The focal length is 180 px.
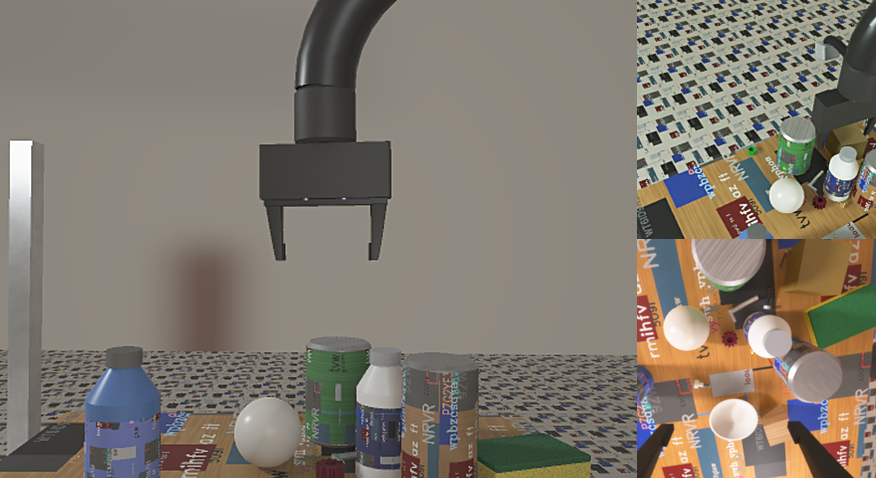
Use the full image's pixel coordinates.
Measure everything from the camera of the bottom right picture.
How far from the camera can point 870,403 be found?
1.385m

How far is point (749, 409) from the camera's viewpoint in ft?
1.139

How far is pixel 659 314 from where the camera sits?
0.916 feet

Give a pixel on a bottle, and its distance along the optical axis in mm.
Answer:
(768, 335), 199 mm

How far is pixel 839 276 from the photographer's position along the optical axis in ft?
0.825

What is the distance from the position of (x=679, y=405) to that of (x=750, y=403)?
13.8 centimetres

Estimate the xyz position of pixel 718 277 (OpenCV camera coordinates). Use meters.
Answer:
(-0.040, -0.082, 0.181)

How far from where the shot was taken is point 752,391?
0.349 metres

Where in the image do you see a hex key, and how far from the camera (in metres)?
[741, 307], 0.293 metres

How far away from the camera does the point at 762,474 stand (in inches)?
16.39

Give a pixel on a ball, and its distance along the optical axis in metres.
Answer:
(686, 328), 0.231 metres

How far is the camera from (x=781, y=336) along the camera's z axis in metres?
0.200

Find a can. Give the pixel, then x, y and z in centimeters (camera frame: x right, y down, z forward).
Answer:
(809, 371), at (5.8, 1.5, 21.6)

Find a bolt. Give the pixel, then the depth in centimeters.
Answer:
[700,384], 31.6 centimeters

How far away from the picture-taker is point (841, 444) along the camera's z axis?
16.64 inches

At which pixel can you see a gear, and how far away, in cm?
[731,342], 30.1 cm

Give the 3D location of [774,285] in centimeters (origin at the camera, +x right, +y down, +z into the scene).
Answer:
(2.6, -11.8, 29.8)
